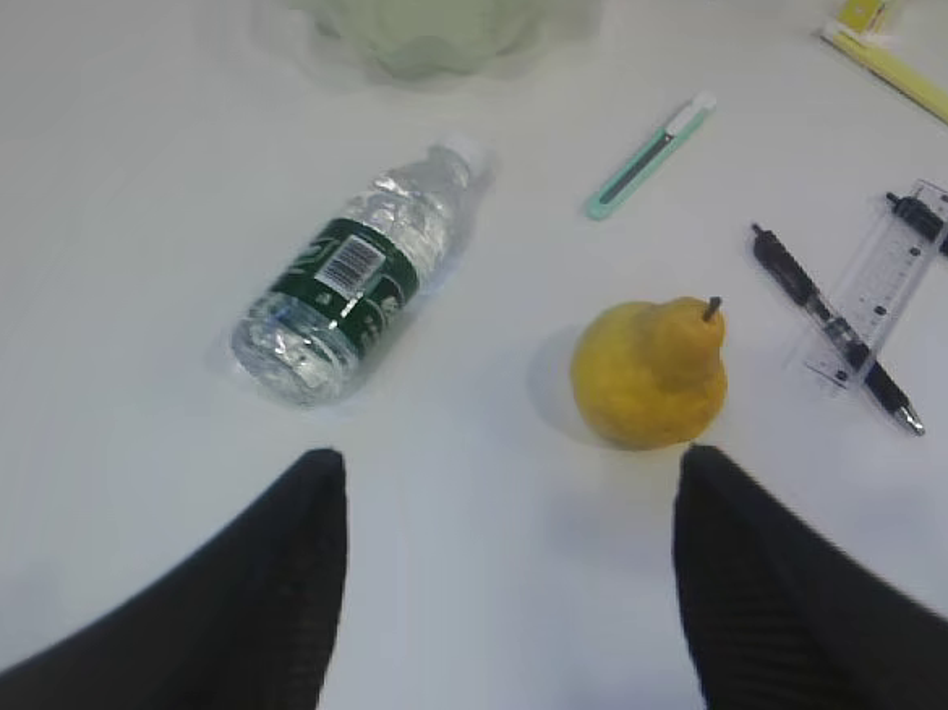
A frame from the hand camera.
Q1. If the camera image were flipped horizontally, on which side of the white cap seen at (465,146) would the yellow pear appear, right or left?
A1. left

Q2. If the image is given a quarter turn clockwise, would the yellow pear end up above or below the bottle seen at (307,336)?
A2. below

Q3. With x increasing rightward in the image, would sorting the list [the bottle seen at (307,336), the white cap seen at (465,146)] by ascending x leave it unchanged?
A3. yes

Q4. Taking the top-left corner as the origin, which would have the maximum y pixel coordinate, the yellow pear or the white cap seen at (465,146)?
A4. the yellow pear

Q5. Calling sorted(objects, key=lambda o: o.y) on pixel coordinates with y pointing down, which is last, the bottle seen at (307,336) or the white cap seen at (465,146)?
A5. the bottle

